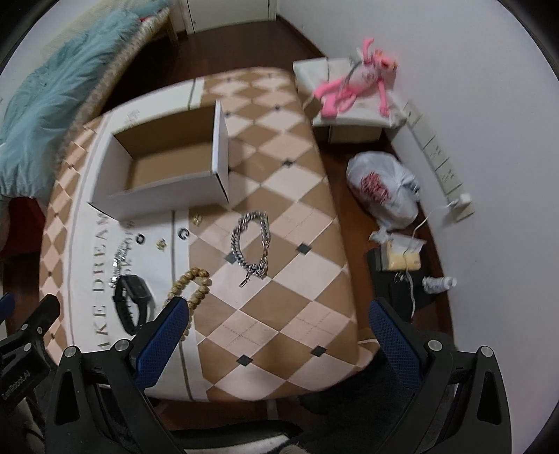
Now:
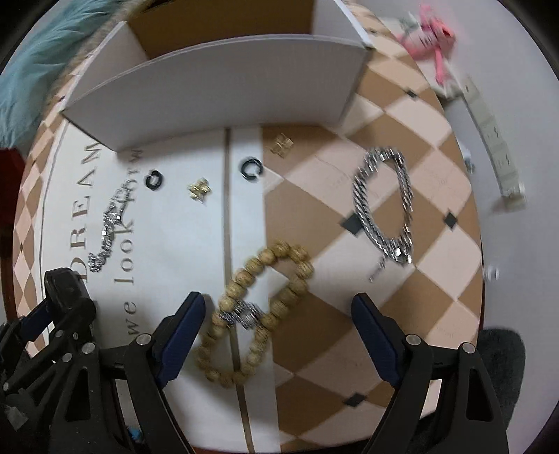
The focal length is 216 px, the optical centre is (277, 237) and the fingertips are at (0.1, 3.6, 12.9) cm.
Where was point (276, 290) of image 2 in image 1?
[194, 291]
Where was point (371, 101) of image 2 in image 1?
[253, 179]
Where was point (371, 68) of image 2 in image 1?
[261, 150]
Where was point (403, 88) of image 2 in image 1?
[282, 160]
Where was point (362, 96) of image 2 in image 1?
[247, 177]
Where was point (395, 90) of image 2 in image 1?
[274, 165]
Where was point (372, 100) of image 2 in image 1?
[253, 178]
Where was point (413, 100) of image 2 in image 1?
[288, 168]
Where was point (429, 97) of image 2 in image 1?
[306, 160]
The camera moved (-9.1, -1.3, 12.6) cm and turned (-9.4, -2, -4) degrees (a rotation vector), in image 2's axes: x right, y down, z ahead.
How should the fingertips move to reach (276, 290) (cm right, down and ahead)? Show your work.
In image 1: (194, 291)
Lens distortion: too large to triangulate
Depth by eye: about 12.0 cm
Right of the camera = (x - centre x) * depth / focal length = (276 - 277) * 12.0 / 216 = -0.1 cm
Down from the camera = (y - centre y) * depth / focal length = (290 - 237) * 12.0 / 216 = 2.9 cm
From the fingertips = (right, down, depth) - fingertips = (-0.1, 2.9, 12.0) - (0.1, 3.6, 12.9) = (-0.2, -0.7, -0.9) cm
Is that point where the fingertips would close? yes
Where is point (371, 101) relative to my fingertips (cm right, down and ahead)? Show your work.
In image 1: (253, 179)
Lens distortion: too large to triangulate
Depth by eye: about 13.6 cm
Right of the camera: about 7.5 cm
Down from the camera: about -11.0 cm
From the fingertips = (right, down, depth) - fingertips = (7.5, -11.0, 13.6) - (0.1, 3.6, 12.9) = (7.4, -14.6, 0.7) cm
Is that point where the fingertips would close? no
